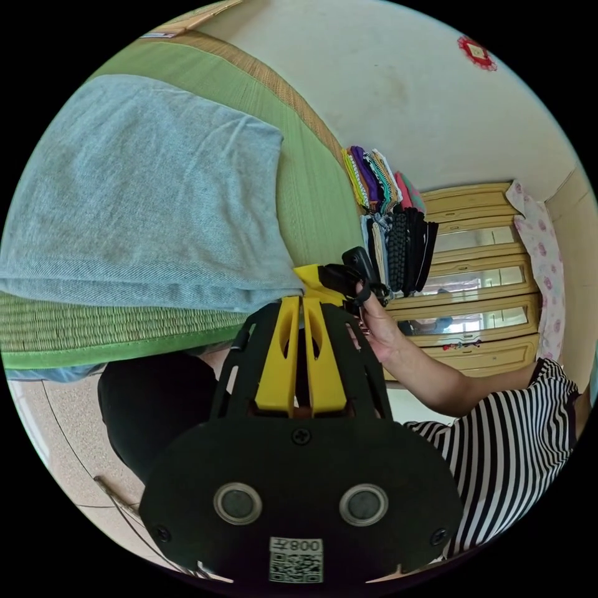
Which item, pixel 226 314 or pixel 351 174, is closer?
pixel 226 314

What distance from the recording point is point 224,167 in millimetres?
196

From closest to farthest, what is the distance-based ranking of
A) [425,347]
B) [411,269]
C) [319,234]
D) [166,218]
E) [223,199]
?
1. [166,218]
2. [223,199]
3. [319,234]
4. [411,269]
5. [425,347]

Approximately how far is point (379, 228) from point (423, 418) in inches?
73.01

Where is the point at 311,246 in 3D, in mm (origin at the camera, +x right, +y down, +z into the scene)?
(18, -123, 364)

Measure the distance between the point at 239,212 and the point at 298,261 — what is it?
0.137 meters

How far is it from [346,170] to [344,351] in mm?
1124

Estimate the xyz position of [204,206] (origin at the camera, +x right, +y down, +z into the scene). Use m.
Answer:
(-0.120, -0.117, 0.172)

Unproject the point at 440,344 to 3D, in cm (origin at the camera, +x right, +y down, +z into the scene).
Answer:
(129.5, 37.9, 133.7)

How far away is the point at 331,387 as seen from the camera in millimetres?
67

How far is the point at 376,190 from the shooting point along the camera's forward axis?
0.835m

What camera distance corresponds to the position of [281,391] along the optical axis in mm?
66

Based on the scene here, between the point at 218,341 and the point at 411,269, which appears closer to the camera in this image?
the point at 218,341

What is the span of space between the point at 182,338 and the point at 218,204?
0.549 feet

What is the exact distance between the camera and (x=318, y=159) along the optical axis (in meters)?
0.511

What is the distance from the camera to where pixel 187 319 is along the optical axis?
6.34 inches

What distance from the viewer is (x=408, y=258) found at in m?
0.723

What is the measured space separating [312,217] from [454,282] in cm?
158.3

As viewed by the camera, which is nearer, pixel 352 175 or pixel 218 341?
pixel 218 341

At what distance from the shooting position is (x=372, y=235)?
2.665 feet

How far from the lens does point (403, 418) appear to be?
1.478 metres

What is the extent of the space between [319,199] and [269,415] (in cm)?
53.2

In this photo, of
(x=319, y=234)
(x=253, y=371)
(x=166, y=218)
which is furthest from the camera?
(x=319, y=234)
